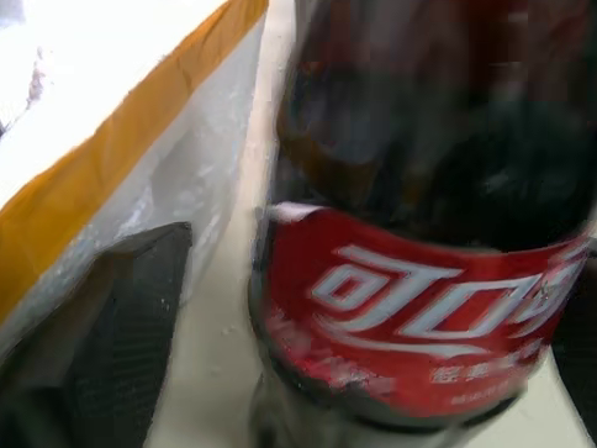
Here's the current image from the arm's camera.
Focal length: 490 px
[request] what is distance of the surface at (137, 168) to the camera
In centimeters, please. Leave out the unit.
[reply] 9.9
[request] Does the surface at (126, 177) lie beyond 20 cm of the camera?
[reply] nope
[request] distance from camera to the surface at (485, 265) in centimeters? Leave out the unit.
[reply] 6.3
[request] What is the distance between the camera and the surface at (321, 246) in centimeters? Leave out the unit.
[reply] 6.8
